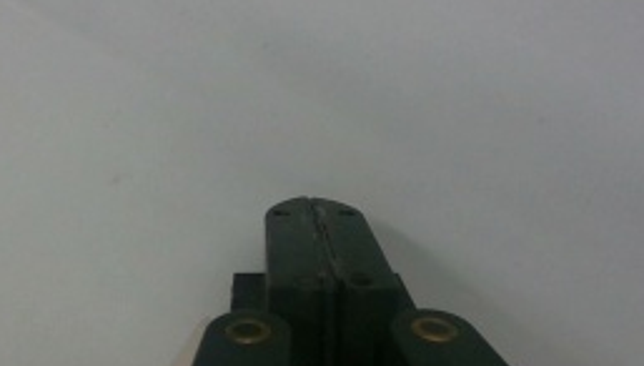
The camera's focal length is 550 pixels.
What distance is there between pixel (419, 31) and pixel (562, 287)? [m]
0.066 meters
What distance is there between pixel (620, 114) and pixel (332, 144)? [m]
0.063 meters
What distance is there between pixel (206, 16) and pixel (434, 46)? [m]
0.056 meters
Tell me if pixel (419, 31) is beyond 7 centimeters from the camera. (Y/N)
Y
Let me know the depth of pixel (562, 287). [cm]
11.3 centimeters
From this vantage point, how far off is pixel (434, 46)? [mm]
133 millimeters
